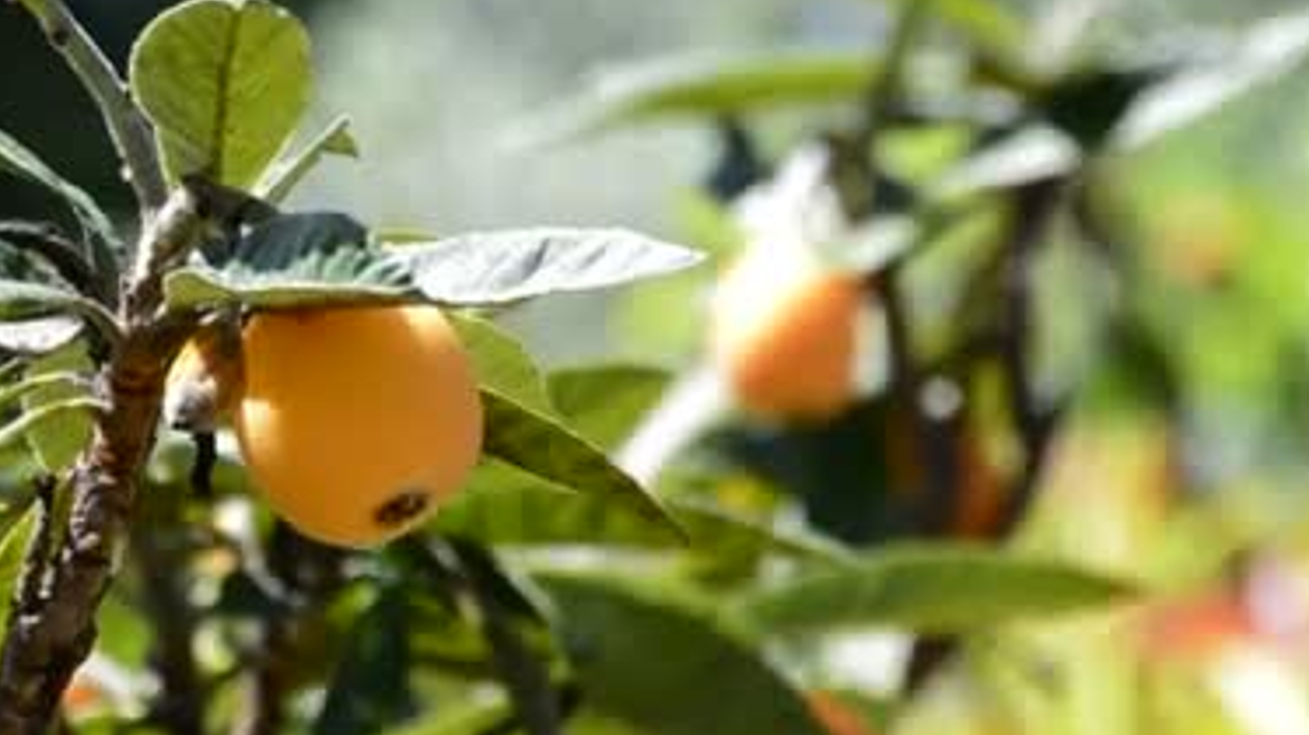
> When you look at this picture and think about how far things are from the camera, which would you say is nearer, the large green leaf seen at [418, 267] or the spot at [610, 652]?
I'd say the large green leaf seen at [418, 267].
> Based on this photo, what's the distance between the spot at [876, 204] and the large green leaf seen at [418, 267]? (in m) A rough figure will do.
Approximately 0.7 m.
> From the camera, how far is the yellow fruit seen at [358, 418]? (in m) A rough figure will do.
Depth: 0.9 m.
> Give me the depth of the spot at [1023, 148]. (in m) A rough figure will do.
1.7 m.
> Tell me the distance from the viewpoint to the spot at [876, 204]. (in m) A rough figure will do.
About 1.6 m.
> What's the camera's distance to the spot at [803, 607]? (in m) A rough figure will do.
1.3 m.
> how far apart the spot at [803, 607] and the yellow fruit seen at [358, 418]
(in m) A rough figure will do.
Just about 0.4 m.
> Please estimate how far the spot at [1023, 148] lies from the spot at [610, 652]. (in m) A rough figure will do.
It comes to 0.5 m.
